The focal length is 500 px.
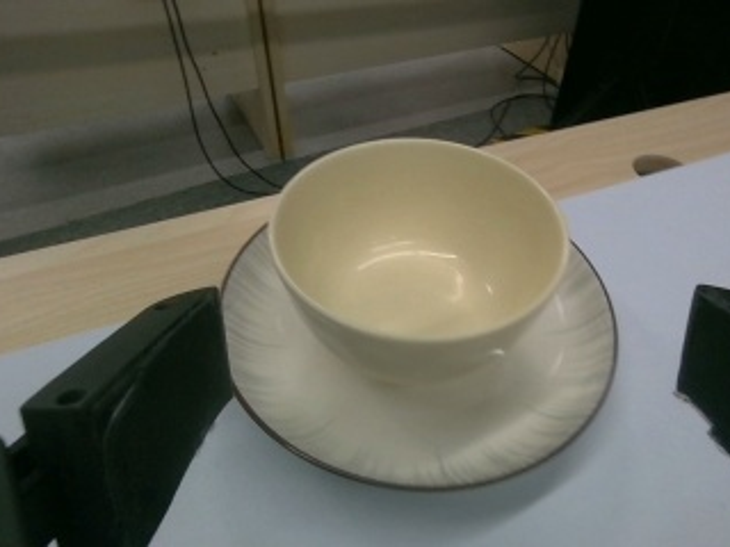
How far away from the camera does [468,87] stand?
1629 mm

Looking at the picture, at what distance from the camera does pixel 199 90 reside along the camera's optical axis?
1222 mm

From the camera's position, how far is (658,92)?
109.2 centimetres

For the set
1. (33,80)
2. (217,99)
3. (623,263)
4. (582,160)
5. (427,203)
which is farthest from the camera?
(217,99)

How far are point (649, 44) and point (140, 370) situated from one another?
1.314 m

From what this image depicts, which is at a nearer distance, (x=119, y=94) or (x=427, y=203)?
(x=427, y=203)

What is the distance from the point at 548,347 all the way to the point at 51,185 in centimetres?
148.9

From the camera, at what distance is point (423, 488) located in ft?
0.545

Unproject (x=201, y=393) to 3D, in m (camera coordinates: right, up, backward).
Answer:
(-0.027, -0.020, -0.085)

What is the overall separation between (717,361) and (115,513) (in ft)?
0.300

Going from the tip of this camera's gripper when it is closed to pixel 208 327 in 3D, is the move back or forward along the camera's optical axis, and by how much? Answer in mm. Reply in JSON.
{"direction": "back", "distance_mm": 23}

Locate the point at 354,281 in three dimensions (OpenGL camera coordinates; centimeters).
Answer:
(-0.5, -0.4, -26.3)

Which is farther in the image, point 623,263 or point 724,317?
point 623,263

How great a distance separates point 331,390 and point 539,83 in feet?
5.836

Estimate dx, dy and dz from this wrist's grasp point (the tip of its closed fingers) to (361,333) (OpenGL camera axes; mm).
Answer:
(-20, -13, -51)

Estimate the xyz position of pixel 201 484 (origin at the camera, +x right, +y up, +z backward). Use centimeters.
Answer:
(-6.3, -8.2, -19.6)

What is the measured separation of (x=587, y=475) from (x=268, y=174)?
135.3cm

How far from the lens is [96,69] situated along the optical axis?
1114 mm

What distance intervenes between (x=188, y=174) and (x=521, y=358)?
1.355 metres

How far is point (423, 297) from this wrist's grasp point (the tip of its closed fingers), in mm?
145

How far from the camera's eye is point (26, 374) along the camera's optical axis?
0.762ft

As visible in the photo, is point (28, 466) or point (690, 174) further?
point (690, 174)

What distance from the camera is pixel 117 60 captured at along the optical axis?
1.118 metres

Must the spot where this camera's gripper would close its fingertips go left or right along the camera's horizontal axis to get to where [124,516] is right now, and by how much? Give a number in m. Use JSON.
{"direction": "left", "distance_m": 0.049}

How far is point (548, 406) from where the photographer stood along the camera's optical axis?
0.669ft

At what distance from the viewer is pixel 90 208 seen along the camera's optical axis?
1.334m

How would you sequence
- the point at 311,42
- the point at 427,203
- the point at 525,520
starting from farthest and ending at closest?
the point at 311,42, the point at 427,203, the point at 525,520
